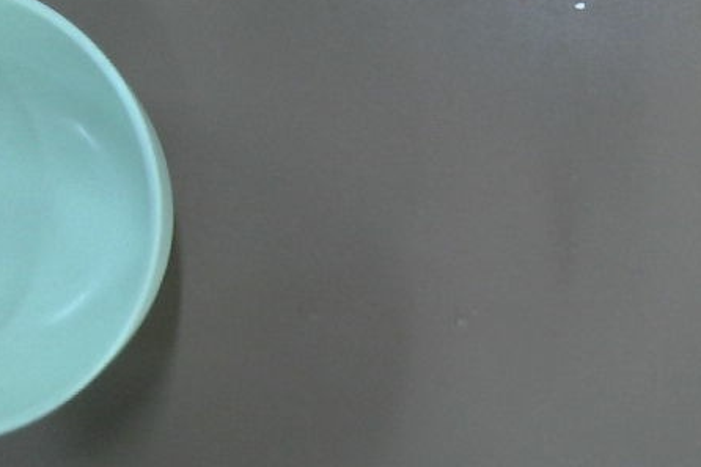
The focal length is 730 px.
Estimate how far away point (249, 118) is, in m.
0.265
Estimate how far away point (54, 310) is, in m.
0.262
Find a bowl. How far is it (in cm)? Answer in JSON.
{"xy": [57, 209], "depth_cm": 26.2}
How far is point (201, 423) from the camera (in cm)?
26.6
